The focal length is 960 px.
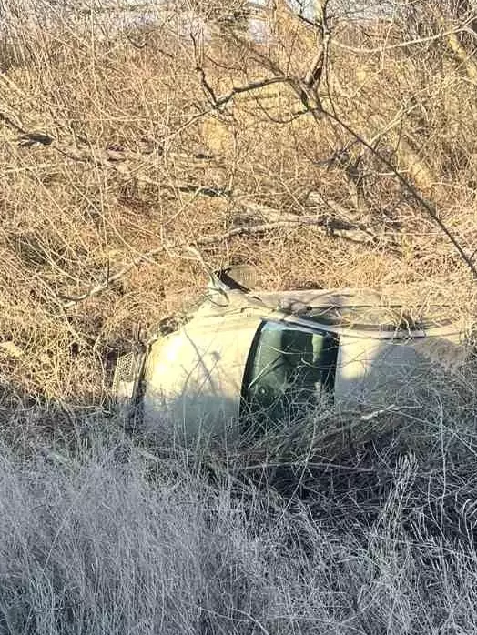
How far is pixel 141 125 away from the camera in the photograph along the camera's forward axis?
805 cm

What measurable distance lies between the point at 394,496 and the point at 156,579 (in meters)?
1.32

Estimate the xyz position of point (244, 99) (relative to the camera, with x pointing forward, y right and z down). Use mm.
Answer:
(8018, 53, -1780)

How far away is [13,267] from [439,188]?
12.5 feet

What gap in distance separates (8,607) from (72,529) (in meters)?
0.58

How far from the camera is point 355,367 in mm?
5765

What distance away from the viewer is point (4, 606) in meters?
3.39

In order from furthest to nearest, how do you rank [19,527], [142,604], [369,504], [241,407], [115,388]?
[115,388], [241,407], [369,504], [19,527], [142,604]

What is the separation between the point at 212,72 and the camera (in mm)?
8093

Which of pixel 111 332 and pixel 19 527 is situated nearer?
pixel 19 527

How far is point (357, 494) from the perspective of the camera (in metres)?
4.98

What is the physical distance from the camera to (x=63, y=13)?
804 cm

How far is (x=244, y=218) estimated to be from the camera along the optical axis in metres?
8.43

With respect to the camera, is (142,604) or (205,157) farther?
(205,157)

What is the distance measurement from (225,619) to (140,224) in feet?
18.9

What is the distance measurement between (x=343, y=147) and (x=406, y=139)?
84 centimetres

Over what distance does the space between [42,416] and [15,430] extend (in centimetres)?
76

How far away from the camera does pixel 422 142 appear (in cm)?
851

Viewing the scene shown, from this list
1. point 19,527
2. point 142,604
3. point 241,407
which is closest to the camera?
point 142,604

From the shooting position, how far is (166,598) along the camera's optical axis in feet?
10.7

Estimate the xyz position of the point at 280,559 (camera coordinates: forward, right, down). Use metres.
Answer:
(3.78, 0.17, 0.97)

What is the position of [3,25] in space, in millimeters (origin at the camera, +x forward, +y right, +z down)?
(8176, -1944, -2403)

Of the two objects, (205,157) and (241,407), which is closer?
(241,407)
